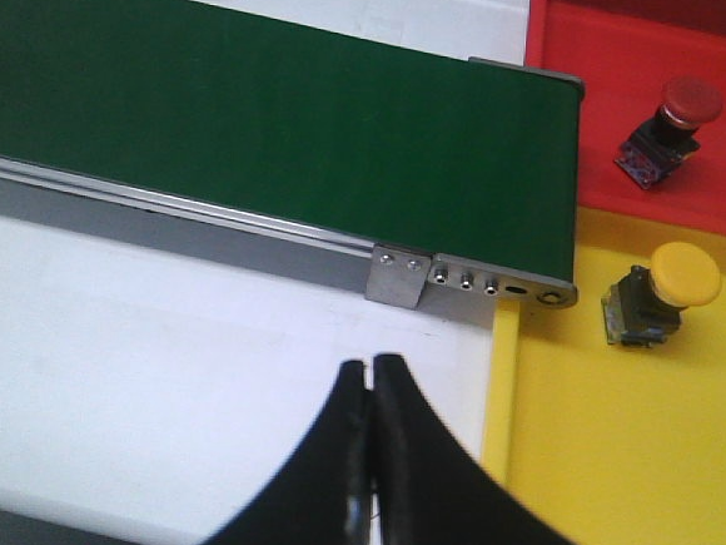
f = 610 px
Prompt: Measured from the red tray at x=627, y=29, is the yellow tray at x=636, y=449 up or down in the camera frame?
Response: down

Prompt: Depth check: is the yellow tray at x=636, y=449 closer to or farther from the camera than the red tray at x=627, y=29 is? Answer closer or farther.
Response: closer

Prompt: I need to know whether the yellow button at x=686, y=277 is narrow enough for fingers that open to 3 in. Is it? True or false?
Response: true

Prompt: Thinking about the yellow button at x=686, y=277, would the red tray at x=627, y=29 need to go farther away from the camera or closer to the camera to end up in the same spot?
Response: closer

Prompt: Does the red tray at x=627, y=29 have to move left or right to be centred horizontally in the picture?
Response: left

